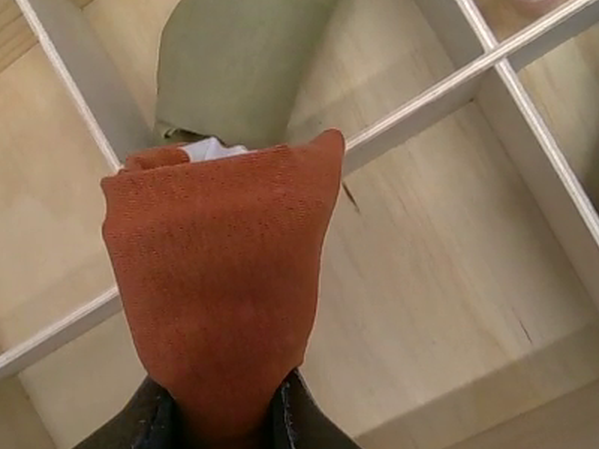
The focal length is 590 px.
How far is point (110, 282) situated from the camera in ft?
0.76

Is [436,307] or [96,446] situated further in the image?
[436,307]

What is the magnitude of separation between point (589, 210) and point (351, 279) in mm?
83

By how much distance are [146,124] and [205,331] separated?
124 millimetres

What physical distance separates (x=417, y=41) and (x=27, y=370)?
201mm

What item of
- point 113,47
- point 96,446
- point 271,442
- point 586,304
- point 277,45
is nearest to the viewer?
point 96,446

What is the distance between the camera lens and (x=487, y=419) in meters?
0.21

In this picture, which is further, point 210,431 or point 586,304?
point 586,304

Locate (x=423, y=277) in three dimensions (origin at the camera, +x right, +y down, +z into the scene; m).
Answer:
(0.043, 0.019, 0.208)

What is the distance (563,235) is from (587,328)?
0.118ft

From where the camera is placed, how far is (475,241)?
0.20m

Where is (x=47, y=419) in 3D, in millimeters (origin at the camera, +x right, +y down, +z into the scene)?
(-107, 83, 236)

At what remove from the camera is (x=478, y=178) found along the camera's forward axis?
20.4 cm

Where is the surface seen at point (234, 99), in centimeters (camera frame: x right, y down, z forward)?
(-1.9, -3.6, 17.3)

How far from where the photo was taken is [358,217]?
0.21 metres

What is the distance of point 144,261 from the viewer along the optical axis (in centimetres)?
11.7

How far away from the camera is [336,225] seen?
213mm

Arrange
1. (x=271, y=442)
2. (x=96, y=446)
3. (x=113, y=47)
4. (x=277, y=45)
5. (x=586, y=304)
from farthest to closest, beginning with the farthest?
(x=113, y=47) → (x=586, y=304) → (x=277, y=45) → (x=271, y=442) → (x=96, y=446)

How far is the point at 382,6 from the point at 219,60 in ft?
0.22

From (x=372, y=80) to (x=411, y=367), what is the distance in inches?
4.05

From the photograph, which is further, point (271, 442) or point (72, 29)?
point (72, 29)

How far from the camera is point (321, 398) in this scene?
0.21 m

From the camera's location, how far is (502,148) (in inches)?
7.96
